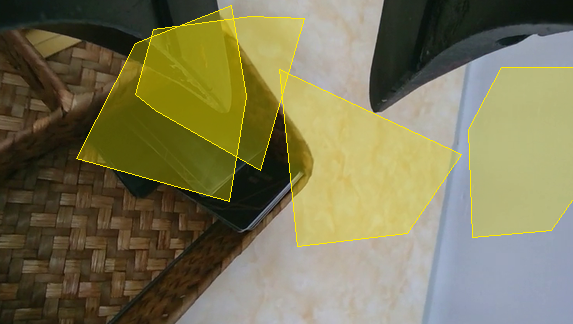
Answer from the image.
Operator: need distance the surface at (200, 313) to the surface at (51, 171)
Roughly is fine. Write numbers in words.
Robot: Fourteen centimetres
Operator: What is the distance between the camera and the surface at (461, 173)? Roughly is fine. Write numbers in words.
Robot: Forty-five centimetres
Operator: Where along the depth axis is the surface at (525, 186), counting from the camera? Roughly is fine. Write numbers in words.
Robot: Thirty-seven centimetres
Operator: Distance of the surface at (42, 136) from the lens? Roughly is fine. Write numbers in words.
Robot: Sixteen centimetres
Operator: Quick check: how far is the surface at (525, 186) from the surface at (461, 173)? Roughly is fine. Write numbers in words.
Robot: Eight centimetres
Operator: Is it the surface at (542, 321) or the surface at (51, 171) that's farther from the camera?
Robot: The surface at (542, 321)
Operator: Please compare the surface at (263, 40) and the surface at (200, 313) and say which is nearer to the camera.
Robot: The surface at (200, 313)
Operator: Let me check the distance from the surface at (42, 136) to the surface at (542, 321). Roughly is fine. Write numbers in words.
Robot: Forty-two centimetres
